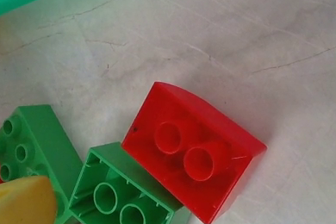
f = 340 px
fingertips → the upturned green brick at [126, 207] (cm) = 6.2
